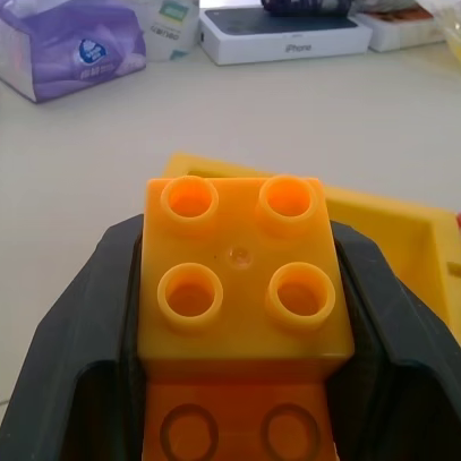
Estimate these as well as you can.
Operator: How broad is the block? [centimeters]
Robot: 3.2 cm
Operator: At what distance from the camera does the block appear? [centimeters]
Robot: 7.2 cm
